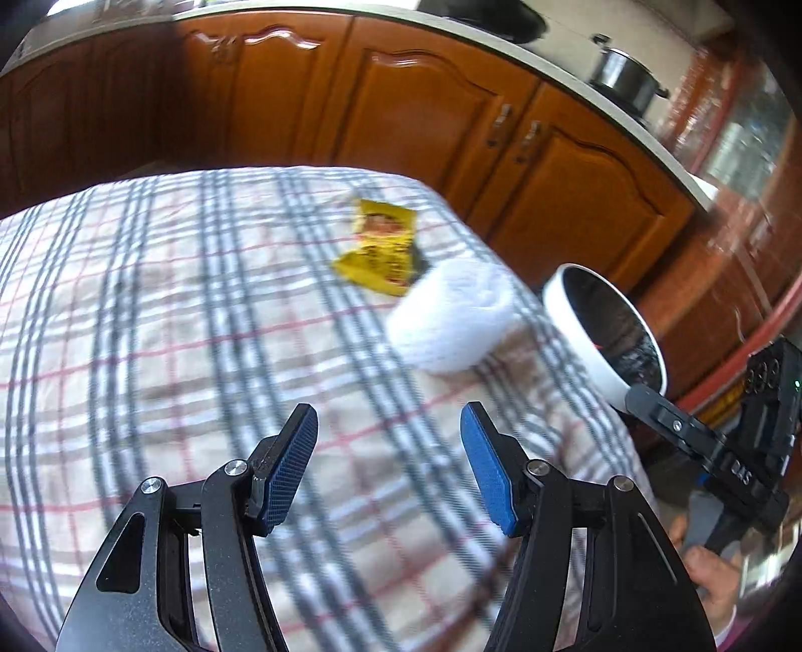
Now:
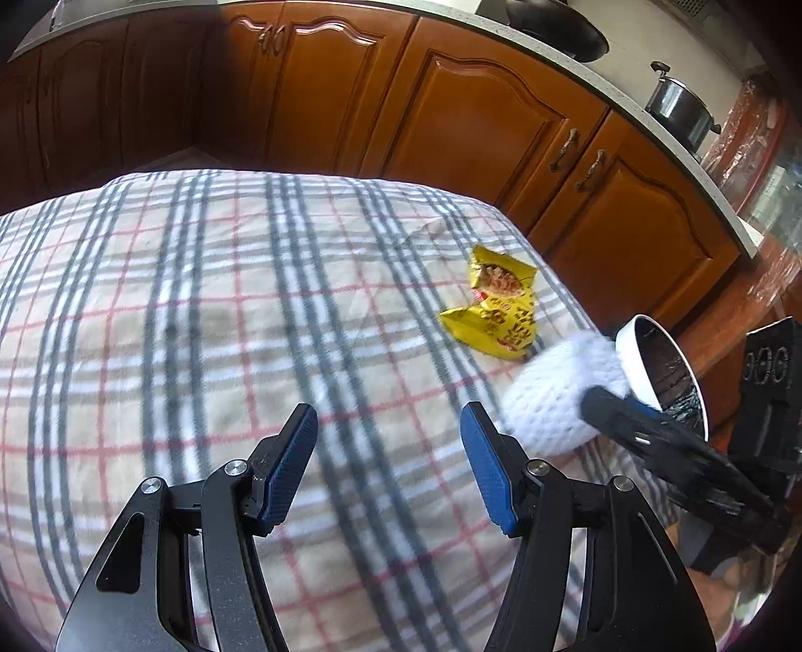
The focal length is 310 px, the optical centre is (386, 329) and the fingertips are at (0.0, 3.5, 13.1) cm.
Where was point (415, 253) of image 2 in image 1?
[321, 218]
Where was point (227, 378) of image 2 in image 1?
[155, 313]
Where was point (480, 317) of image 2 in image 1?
[361, 255]
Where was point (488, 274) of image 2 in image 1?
[373, 221]
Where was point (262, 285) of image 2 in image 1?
[188, 250]
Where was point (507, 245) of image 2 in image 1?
[417, 207]
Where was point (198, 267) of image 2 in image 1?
[143, 243]
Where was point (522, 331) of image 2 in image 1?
[398, 263]
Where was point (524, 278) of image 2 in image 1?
[405, 220]
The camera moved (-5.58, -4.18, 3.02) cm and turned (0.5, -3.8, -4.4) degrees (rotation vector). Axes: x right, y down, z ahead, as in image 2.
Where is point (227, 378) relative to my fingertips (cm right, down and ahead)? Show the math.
In image 1: (155, 313)
Lens distortion: too large to triangulate
Depth by eye: about 13.2 cm
Right of the camera: about -7.5 cm
Down from the camera: about 2.3 cm
From the fingertips = (right, down, depth) - fingertips = (-7.5, 2.3, 13.2) - (0.0, 3.5, 13.1) = (-7.5, -1.2, 0.1) cm
Between the fingers? no
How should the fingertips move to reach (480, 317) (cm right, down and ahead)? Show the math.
In image 1: (361, 255)
Lens distortion: small
With the camera's turn undone = (361, 255) rotated by (-0.5, 3.8, 4.4) degrees = (387, 257)
Shift in x = 387 - 480 = -93 px
Pixels from centre = 387 - 386 = 1 px
Depth = (focal length * move right - pixels from centre * move ahead) / shift = (310 * (-5.58) - 1 * 3.02) / (-93) = (-1729.8 - 3.02) / (-93) = -1732.82 / (-93) = 18.6 cm
Right of the camera: about 5.8 cm
Down from the camera: about -0.8 cm
From the fingertips = (right, down, depth) - fingertips = (5.8, -0.8, 18.6) - (0.0, 3.5, 13.1) = (5.8, -4.3, 5.5) cm
Between the fingers? no
